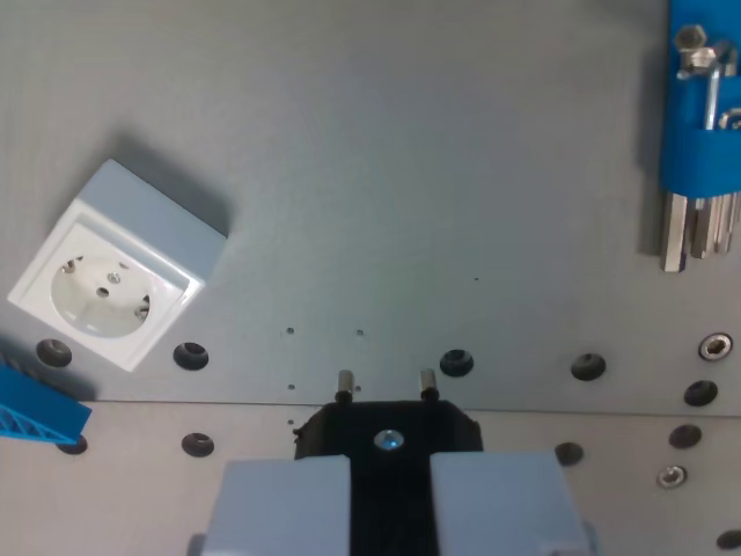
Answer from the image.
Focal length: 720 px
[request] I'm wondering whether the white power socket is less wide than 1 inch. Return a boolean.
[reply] false
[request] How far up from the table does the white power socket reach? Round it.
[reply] approximately 2 inches
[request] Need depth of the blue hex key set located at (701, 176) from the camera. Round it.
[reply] approximately 12 inches
